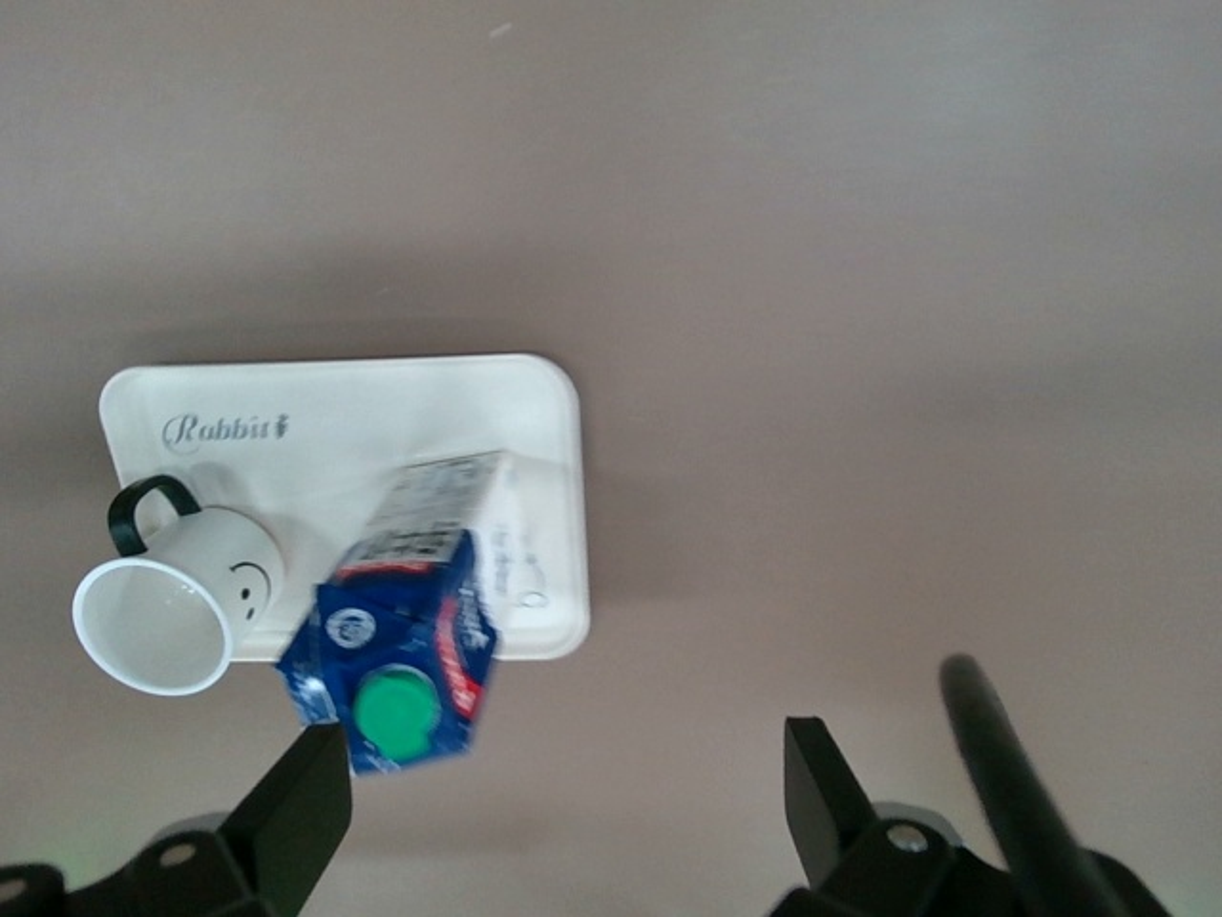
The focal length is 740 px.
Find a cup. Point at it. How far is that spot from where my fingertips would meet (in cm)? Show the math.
Where the fingertips would meet: at (566, 730), depth ≈ 16.4 cm
Cup: at (163, 616), depth ≈ 47.4 cm
Forward = object depth − fingertip depth = 47.4 − 16.4 = 31.0 cm
Right of the fingertips ≈ -28.2 cm
Down from the fingertips ≈ 4.0 cm
Total distance = √(forward² + right² + down²) = √(31.0² + (-28.2)² + 4.0²) = 42.1 cm
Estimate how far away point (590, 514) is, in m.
0.499
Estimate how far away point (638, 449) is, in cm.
48.1
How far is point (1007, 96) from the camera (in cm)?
39.9
